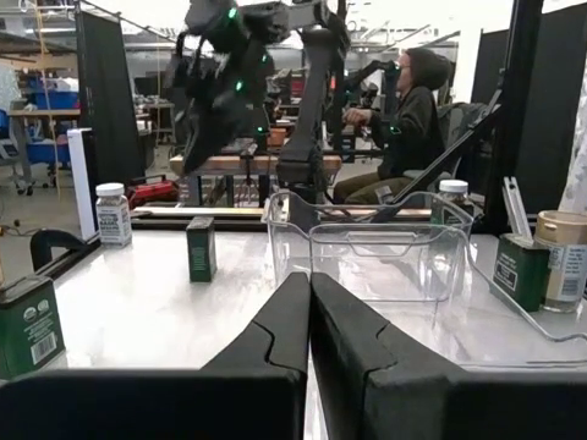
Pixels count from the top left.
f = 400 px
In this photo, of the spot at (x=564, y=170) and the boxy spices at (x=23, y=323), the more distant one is the spot at (x=564, y=170).
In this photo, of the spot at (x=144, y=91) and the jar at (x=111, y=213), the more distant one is the spot at (x=144, y=91).
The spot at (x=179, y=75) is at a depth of 48.7 centimetres.
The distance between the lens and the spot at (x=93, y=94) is 274.2 centimetres.
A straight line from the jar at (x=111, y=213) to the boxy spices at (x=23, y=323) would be 34.1 centimetres long.
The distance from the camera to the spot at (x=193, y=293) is 52.8 centimetres.
